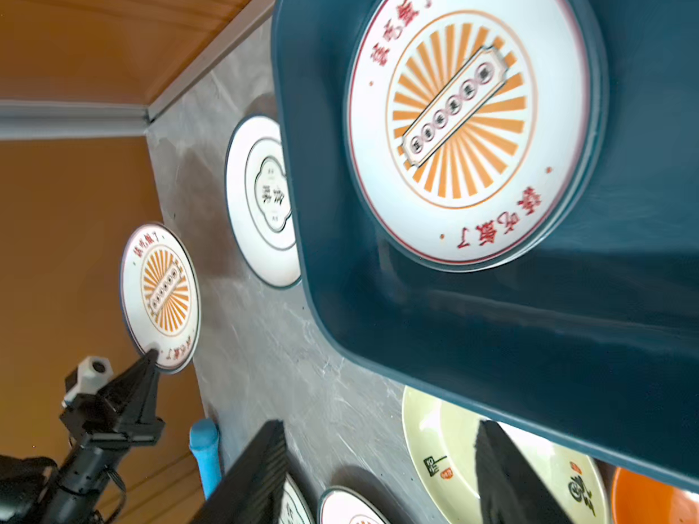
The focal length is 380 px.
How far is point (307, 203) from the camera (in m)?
0.280
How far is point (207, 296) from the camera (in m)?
0.619
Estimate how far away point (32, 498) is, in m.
0.419
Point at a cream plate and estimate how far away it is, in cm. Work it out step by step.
Pixel: (157, 282)
Endpoints: (151, 224), (169, 372)
Size in the image = √((169 − 151)² + (372 − 224)²) = 149 px
Real size ≈ 17.8 cm
Depth = focal length × real size ÷ size in the image = 380 × 17.8 ÷ 149 = 45.4 cm
